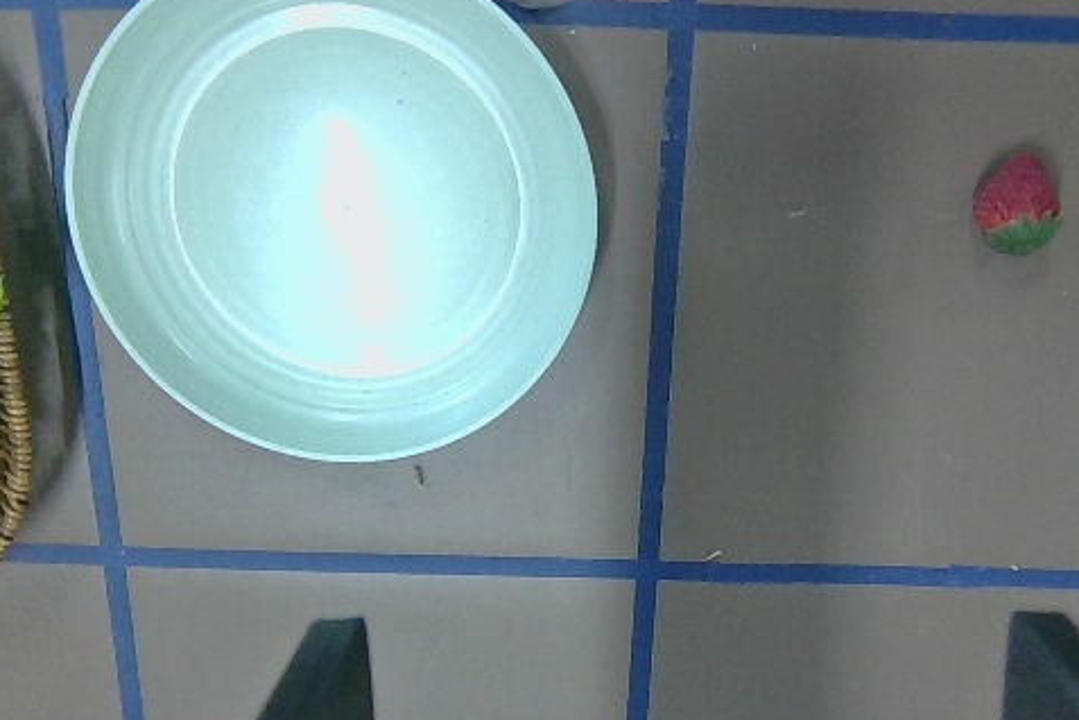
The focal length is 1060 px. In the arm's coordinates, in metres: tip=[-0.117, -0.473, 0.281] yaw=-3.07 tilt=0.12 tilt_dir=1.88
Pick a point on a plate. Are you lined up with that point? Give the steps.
Plate: at (333, 200)
Where the gripper would land: (633, 251)
Error right in the image ≈ -0.116 m
Error up in the image ≈ 0.024 m
Image right, in the arm's axes = (cos(yaw), sin(yaw)) = (cos(-3.07), sin(-3.07)) = (-0.997, -0.072)
Image up, in the arm's axes = (-sin(yaw), cos(yaw)) = (0.072, -0.997)
Move = error right × image right + error up × image up = -0.116 × (-0.997, -0.072) + 0.024 × (0.072, -0.997) = (0.117, -0.016) m
New position = tip + move = (-0.117, -0.473) + (0.117, -0.016) = (0.000, -0.489) m
Distance to move = √(0.117² + (-0.016)²) = 0.118 m
Lined up (within 0.02 m)? 0.118 ≥ 0.02, so no
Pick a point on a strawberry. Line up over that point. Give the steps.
Strawberry: at (1016, 202)
Where the gripper would land: (633, 251)
Error right in the image ≈ 0.144 m
Error up in the image ≈ 0.021 m
Image right, in the arm's axes = (cos(yaw), sin(yaw)) = (cos(-3.07), sin(-3.07)) = (-0.997, -0.072)
Image up, in the arm's axes = (-sin(yaw), cos(yaw)) = (0.072, -0.997)
Move = error right × image right + error up × image up = 0.144 × (-0.997, -0.072) + 0.021 × (0.072, -0.997) = (-0.142, -0.031) m
New position = tip + move = (-0.117, -0.473) + (-0.142, -0.031) = (-0.259, -0.504) m
Distance to move = √((-0.142)² + (-0.031)²) = 0.145 m
Lined up already (within 0.02 m)? 0.145 ≥ 0.02, so no
